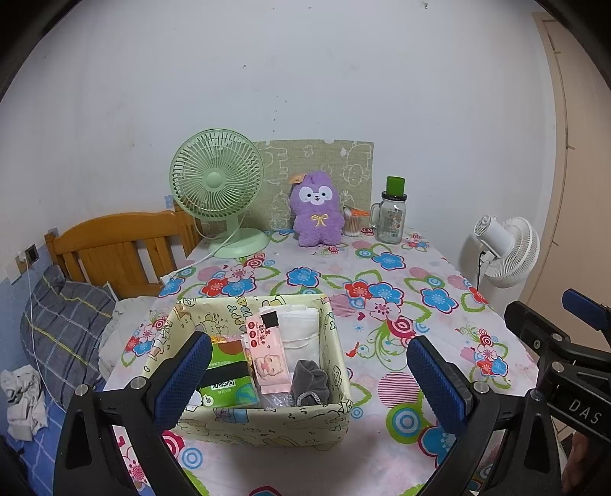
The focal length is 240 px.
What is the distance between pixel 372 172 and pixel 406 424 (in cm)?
68.4

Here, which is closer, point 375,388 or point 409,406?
point 409,406

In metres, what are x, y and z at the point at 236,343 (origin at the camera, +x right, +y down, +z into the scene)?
(-0.075, 0.080, 0.230)

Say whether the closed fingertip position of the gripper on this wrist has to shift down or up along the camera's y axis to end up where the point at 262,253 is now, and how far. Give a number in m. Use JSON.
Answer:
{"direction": "up", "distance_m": 0.070}

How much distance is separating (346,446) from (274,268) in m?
0.41

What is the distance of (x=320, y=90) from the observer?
550mm

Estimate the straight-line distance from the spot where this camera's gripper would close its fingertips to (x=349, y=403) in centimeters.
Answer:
8.4

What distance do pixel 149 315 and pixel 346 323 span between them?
0.38m

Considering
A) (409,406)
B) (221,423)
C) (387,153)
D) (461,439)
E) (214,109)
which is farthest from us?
(387,153)

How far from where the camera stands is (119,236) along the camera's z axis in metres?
0.67

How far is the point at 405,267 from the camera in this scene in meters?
0.53

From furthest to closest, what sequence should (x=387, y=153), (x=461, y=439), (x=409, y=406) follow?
(x=387, y=153) > (x=409, y=406) > (x=461, y=439)

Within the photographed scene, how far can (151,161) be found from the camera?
59.4cm

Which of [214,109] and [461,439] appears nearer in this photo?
[461,439]

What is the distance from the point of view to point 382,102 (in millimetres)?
569

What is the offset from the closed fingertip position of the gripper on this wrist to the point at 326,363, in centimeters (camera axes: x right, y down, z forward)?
(2.0, 6.4, 9.6)

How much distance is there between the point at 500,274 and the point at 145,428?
94.6cm

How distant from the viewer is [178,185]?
17.84 inches

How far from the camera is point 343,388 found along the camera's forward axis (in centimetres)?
17.2

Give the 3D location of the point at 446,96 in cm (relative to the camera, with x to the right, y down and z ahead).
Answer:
(47.6, -58.6, 54.3)

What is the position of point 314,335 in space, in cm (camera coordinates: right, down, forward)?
(0.7, 8.1, 27.1)

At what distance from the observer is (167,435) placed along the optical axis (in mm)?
191

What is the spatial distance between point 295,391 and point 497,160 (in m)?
1.06

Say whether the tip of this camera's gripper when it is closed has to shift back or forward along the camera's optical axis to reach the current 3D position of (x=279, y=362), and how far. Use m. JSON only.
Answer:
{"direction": "forward", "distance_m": 0.104}

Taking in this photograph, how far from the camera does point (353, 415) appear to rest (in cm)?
23.5

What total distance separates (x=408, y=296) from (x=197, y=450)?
433 mm
